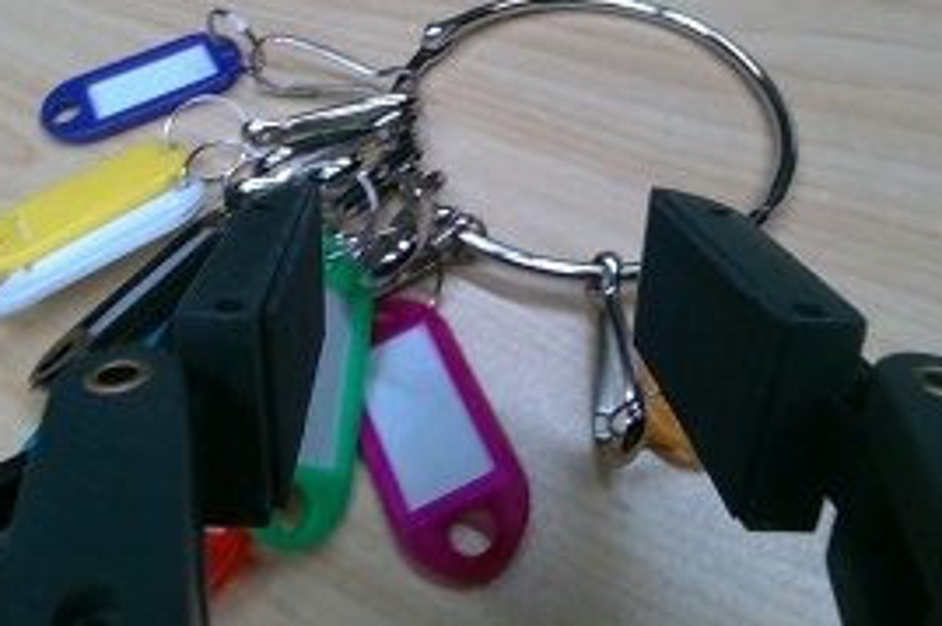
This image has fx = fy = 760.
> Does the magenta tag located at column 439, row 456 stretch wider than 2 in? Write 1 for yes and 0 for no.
0
